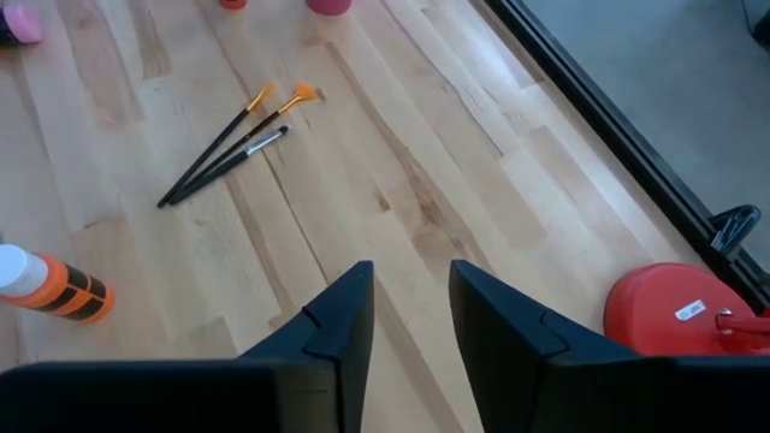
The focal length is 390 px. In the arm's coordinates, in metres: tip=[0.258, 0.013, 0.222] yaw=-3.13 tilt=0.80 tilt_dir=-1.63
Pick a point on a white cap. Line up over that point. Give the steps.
White cap: pixel (22, 266)
Spot straight below the gripper: (373, 358)
Gap right in the image ~ -0.211 m
Gap up in the image ~ 0.037 m
Image right, in the arm's axes = (cos(yaw), sin(yaw)) = (cos(-3.13), sin(-3.13)) = (-1.000, -0.012)
Image up, in the arm's axes = (-sin(yaw), cos(yaw)) = (0.012, -1.000)
Move = gap right * image right + gap up * image up = -0.211 * (-1.000, -0.012) + 0.037 * (0.012, -1.000) = (0.211, -0.034) m
Goal = tip + move = (0.258, 0.013) + (0.211, -0.034) = (0.469, -0.021) m
Length of the move = sqrt(0.211**2 + (-0.034)**2) = 0.214 m
Lined up already (within 0.02 m)? 0.214 >= 0.02, so no
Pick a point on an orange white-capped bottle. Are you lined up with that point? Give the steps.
Orange white-capped bottle: pixel (43, 286)
Spot straight below the gripper: (373, 358)
Gap right in the image ~ -0.211 m
Gap up in the image ~ 0.031 m
Image right, in the arm's axes = (cos(yaw), sin(yaw)) = (cos(-3.13), sin(-3.13)) = (-1.000, -0.012)
Image up, in the arm's axes = (-sin(yaw), cos(yaw)) = (0.012, -1.000)
Move = gap right * image right + gap up * image up = -0.211 * (-1.000, -0.012) + 0.031 * (0.012, -1.000) = (0.211, -0.028) m
Goal = tip + move = (0.258, 0.013) + (0.211, -0.028) = (0.469, -0.015) m
Length of the move = sqrt(0.211**2 + (-0.028)**2) = 0.213 m
Lined up (within 0.02 m)? 0.213 >= 0.02, so no
